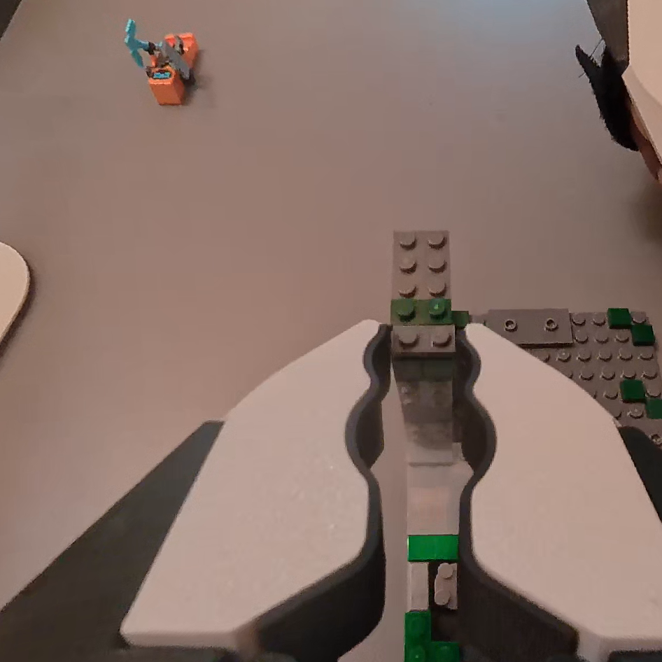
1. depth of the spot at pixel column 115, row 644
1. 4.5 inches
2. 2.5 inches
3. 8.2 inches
2
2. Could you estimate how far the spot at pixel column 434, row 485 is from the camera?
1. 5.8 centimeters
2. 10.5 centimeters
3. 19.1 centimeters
3
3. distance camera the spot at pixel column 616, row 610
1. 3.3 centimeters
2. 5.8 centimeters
2
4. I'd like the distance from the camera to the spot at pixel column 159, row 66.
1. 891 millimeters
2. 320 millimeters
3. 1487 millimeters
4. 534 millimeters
2
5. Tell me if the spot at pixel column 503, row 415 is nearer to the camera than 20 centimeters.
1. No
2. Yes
2
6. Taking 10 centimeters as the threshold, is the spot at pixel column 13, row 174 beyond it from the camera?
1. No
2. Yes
2
